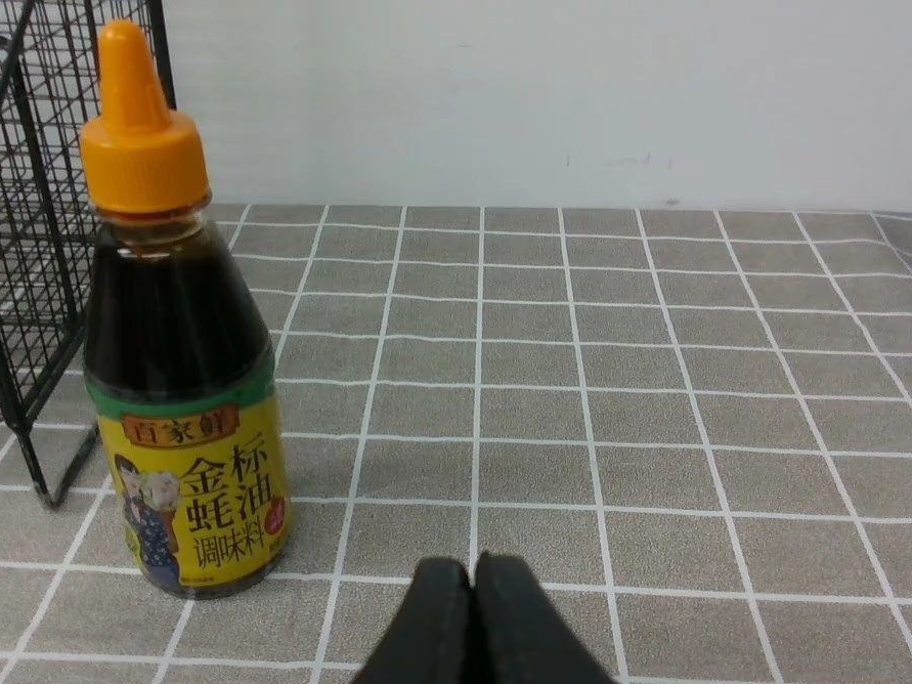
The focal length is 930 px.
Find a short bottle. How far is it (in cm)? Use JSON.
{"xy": [179, 344], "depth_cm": 25.8}
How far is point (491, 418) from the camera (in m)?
0.396
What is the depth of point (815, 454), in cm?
37.4
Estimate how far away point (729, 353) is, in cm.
43.5
